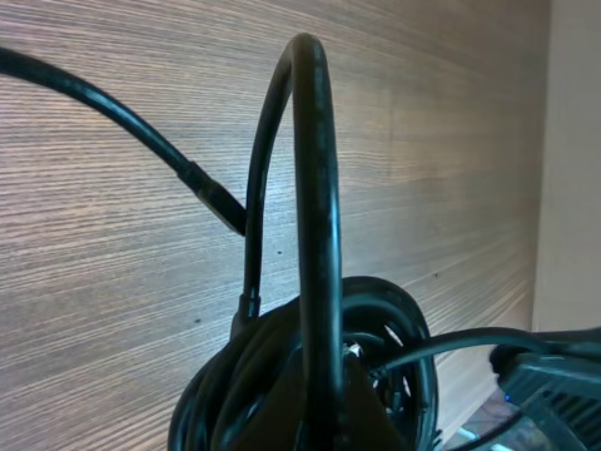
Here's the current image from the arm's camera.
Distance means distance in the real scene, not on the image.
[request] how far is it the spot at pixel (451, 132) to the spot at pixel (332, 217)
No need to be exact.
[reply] Roughly 19 inches in a straight line.
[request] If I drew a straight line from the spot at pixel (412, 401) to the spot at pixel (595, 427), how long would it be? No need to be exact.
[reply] Approximately 3 inches.
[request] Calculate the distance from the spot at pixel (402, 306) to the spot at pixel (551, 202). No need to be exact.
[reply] Best guess: 29 inches.
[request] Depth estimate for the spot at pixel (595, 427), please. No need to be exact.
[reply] Around 6 inches.
